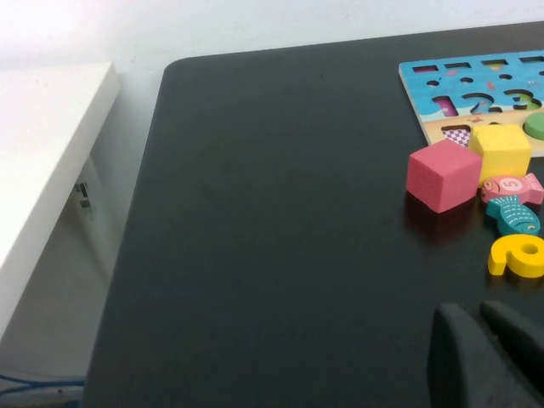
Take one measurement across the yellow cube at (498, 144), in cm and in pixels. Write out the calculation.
Actual span ~ 4.2 cm
Opposite edges: (494, 125), (506, 174)
Span in pixels = sqrt((506 - 494)**2 + (174 - 125)**2) = 50 px
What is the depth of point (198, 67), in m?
0.63
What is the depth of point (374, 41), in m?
0.65
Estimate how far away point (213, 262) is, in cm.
36.8
